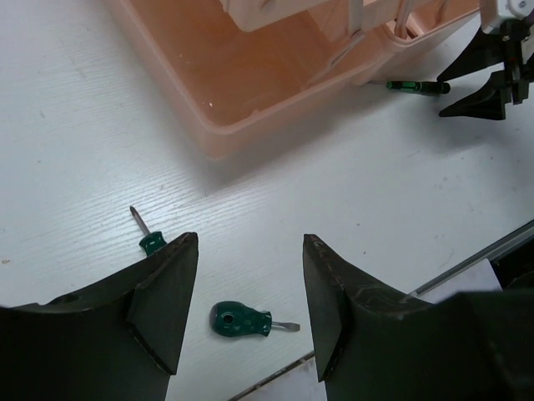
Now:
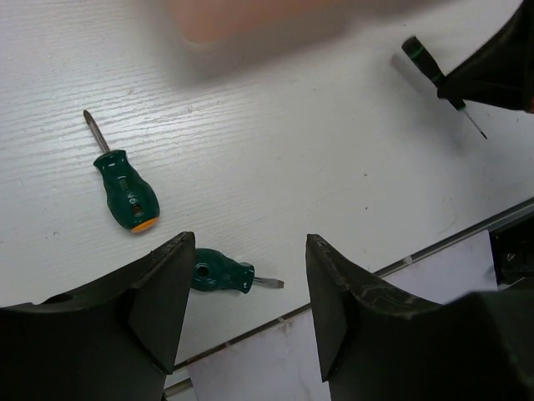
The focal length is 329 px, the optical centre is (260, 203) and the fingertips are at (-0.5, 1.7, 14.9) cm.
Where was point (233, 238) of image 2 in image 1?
[251, 291]
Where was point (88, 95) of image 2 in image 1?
[133, 195]
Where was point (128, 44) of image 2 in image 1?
[158, 155]
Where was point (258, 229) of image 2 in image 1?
[271, 281]
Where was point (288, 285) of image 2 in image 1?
[303, 327]
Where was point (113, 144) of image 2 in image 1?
[152, 228]
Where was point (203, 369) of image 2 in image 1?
out of view
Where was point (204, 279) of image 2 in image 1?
[230, 326]
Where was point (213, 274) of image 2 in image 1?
[236, 320]
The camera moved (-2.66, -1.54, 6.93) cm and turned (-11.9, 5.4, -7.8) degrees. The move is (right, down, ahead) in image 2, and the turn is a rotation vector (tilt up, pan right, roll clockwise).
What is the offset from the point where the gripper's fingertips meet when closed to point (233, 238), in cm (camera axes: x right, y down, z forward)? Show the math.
Match in image 1: (251, 291)
Lens distortion: small
Corrected for the turn = (251, 291) rotated by (11.9, -5.4, 7.8) degrees = (214, 217)
Disparity in y = 217 - 238 = -21 px
Pixels from centre = 217 - 203 = 14 px
Depth = (focal length * move down - pixels from centre * move ahead) / disparity = (329 * (-1.54) - 14 * 6.93) / (-21) = (-506.66 - 97.02) / (-21) = -603.68 / (-21) = 28.7 cm
Right of the camera = (x - centre x) * depth / focal length = (233 - 260) * 28.7 / 329 = -2.4 cm
Down from the camera = (y - centre y) * depth / focal length = (238 - 203) * 28.7 / 329 = 3.1 cm
Offset = (right, down, depth) - fingertips = (-2.4, 3.1, 28.7) - (-0.5, 1.7, 14.9) = (-1.9, 1.4, 13.8) cm
If I closed now, would that point be between the fingertips? no
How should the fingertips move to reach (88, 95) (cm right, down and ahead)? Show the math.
Match in image 1: (133, 195)
Lens distortion: small
Corrected for the turn = (133, 195) rotated by (11.9, -5.4, 7.8) degrees = (98, 103)
Disparity in x = 98 - 88 = 10 px
Pixels from centre = 98 - 260 = -162 px
Depth = (focal length * move right - pixels from centre * move ahead) / disparity = (329 * (-2.66) - (-162) * 6.93) / 10 = (-875.14 - (-1122.66)) / 10 = 247.52 / 10 = 24.8 cm
Right of the camera ≈ -13.2 cm
Down from the camera ≈ -8.2 cm
Offset = (right, down, depth) - fingertips = (-13.2, -8.2, 24.8) - (-0.5, 1.7, 14.9) = (-12.7, -9.9, 9.9) cm
If I closed now, would that point be between the fingertips? no
